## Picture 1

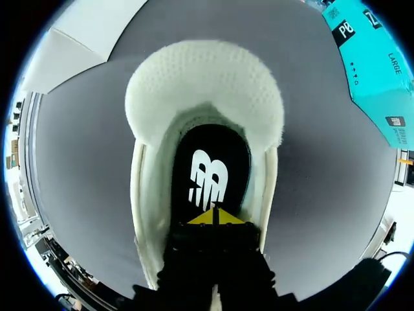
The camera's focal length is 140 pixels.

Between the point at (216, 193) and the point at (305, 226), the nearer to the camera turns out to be the point at (216, 193).
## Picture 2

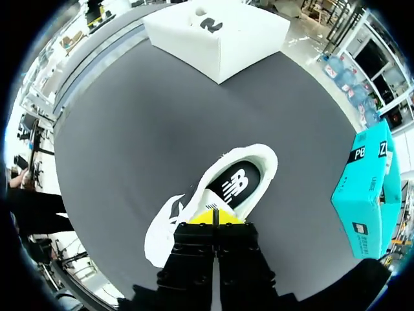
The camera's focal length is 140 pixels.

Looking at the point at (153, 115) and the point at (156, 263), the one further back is the point at (153, 115).
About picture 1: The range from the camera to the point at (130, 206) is 14.7 centimeters.
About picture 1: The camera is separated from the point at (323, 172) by 14.6 centimeters.
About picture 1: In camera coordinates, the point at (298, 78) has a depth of 12.8 centimeters.
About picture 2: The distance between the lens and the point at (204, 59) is 24.6 centimeters.
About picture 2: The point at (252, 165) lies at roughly 21.6 centimeters from the camera.
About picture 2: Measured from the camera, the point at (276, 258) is 22.8 centimeters away.
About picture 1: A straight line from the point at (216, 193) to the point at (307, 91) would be 16.5 centimeters long.
